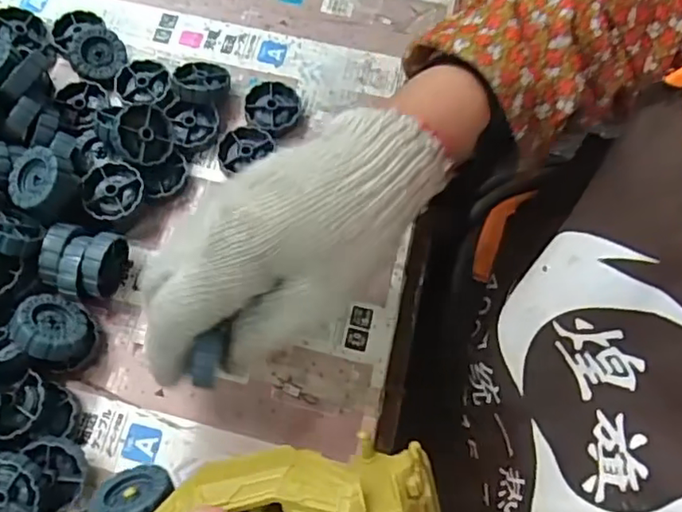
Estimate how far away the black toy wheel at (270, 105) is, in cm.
41.0
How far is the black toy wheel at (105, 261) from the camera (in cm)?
35.8
